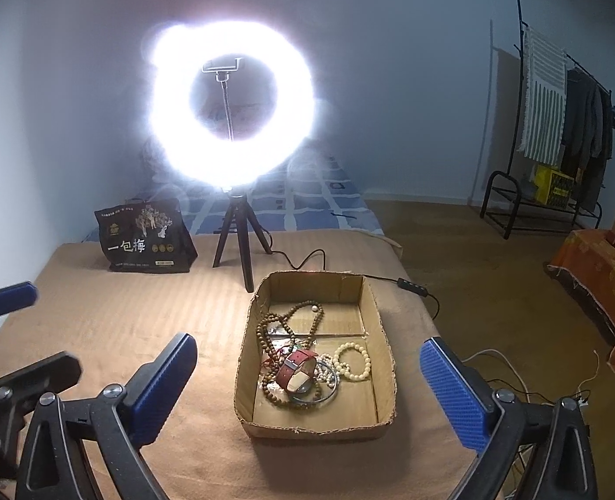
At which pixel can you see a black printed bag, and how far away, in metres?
(148, 239), 0.524 metres

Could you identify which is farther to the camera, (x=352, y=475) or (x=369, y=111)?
(x=369, y=111)

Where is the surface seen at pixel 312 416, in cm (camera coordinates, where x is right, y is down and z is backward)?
(0.7, 20.4, -28.7)

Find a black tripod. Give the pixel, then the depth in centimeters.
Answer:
[241,246], 50.0 centimeters

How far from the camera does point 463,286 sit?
1045 millimetres

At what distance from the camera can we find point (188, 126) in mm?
404

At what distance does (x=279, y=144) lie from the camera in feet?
1.351

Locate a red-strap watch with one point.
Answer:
(298,368)

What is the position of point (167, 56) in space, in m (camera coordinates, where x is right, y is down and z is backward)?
(-0.230, -0.320, -0.315)

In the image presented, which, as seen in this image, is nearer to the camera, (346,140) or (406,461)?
(406,461)

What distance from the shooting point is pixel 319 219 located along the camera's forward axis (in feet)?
2.639

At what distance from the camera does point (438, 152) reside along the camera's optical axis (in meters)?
1.698

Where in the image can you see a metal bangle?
(326, 393)

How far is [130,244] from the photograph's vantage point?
1.734ft

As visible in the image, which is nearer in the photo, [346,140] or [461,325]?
[461,325]

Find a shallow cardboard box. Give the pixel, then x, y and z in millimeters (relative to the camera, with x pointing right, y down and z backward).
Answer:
(385, 342), at (100, 117, -320)

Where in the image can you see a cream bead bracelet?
(352, 362)

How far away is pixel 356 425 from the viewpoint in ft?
0.896

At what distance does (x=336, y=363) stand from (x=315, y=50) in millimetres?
1706

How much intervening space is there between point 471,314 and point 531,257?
0.829m

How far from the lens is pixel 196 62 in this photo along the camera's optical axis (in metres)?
0.340

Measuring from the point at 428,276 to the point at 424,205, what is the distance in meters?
0.895

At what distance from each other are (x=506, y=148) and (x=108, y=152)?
101.83 inches
